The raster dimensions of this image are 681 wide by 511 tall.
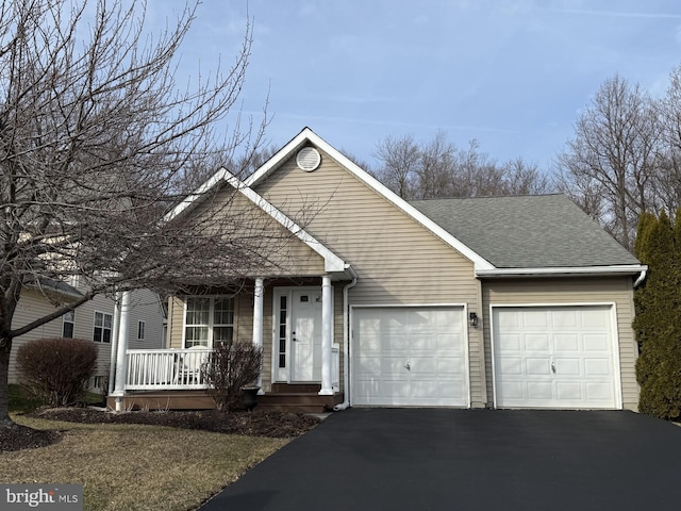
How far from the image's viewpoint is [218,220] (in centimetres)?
718

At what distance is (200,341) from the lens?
40.4ft

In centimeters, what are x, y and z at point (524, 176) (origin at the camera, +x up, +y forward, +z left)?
(432, 3047, -1001)

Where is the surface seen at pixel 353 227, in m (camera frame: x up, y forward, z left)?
(0.63, 12.39, -0.29)

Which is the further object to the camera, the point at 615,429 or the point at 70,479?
the point at 615,429

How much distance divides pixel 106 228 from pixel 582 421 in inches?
315

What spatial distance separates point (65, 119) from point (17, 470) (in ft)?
11.7

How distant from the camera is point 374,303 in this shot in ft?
38.8

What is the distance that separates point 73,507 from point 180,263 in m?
3.33

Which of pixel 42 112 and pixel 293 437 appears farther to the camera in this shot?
pixel 293 437

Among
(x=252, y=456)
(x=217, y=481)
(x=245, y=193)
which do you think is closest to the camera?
(x=217, y=481)

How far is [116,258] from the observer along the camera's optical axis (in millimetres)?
6289

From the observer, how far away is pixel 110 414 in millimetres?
9742

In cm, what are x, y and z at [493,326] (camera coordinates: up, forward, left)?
(-146, 1154, -315)

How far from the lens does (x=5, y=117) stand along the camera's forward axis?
518 cm

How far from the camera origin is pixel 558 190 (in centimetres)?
2847

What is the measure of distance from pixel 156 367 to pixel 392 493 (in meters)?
6.88

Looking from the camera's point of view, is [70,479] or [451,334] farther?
[451,334]

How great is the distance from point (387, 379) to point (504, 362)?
242cm

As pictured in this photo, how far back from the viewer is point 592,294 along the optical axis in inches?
446

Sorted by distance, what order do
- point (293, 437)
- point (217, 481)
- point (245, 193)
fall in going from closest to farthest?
point (217, 481) → point (293, 437) → point (245, 193)

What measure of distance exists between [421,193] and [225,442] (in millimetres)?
23759

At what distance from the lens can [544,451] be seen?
6.75 metres
